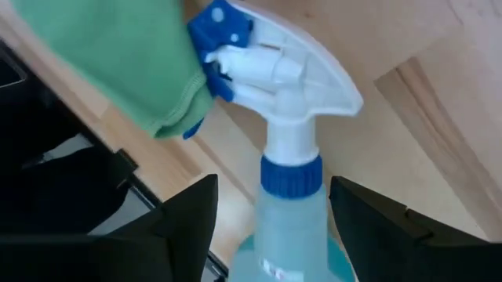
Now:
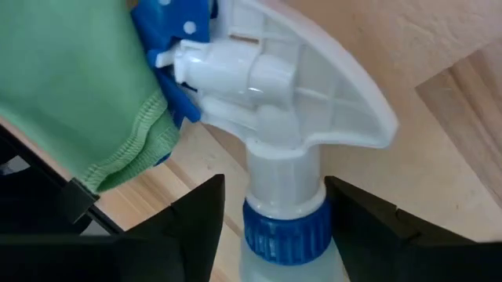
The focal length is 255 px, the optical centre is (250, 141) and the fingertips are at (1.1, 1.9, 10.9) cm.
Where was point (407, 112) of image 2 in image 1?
[369, 97]
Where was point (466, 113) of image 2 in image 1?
[410, 99]
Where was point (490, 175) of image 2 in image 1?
[431, 148]
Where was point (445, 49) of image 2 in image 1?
[391, 55]
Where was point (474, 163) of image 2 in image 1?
[419, 138]
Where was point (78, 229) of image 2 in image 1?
[119, 195]
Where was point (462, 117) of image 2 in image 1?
[407, 103]
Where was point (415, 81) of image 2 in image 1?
[373, 76]
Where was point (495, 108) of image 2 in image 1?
[430, 98]
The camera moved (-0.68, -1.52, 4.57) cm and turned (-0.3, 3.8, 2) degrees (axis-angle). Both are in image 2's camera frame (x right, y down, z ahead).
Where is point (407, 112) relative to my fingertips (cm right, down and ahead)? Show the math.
In image 1: (369, 97)
Lens distortion: small
Corrected for the turn = (369, 97) rotated by (0.3, -3.8, -2) degrees = (348, 93)
Disparity in x = 348 − 407 = -59 px
Pixels from centre = 348 − 250 = 98 px
Depth = (focal length × move right − pixels from centre × move ahead) / disparity = (255 × (-0.68) − 98 × 4.57) / (-59) = (-173.4 − 447.86) / (-59) = -621.26 / (-59) = 10.5 cm
Right of the camera = (x − centre x) × depth / focal length = (407 − 250) × 10.5 / 255 = 6.5 cm
Down from the camera = (y − centre y) × depth / focal length = (112 − 141) × 10.5 / 255 = -1.2 cm
From the fingertips = (right, down, depth) − fingertips = (6.5, -1.2, 10.5) − (1.1, 1.9, 10.9) = (5.4, -3.1, -0.4) cm
If I closed now, would that point be between the fingertips? no
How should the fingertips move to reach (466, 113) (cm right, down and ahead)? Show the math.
In image 1: (410, 99)
Lens distortion: small
Corrected for the turn = (410, 99) rotated by (0.3, -3.8, -2) degrees = (386, 94)
Disparity in x = 386 − 466 = -80 px
Pixels from centre = 386 − 250 = 136 px
Depth = (focal length × move right − pixels from centre × move ahead) / disparity = (255 × (-0.68) − 136 × 4.57) / (-80) = (-173.4 − 621.52) / (-80) = -794.92 / (-80) = 9.9 cm
Right of the camera = (x − centre x) × depth / focal length = (466 − 250) × 9.9 / 255 = 8.4 cm
Down from the camera = (y − centre y) × depth / focal length = (113 − 141) × 9.9 / 255 = -1.1 cm
From the fingertips = (right, down, depth) − fingertips = (8.4, -1.1, 9.9) − (1.1, 1.9, 10.9) = (7.3, -3.0, -1.0) cm
If I closed now, would that point be between the fingertips? no
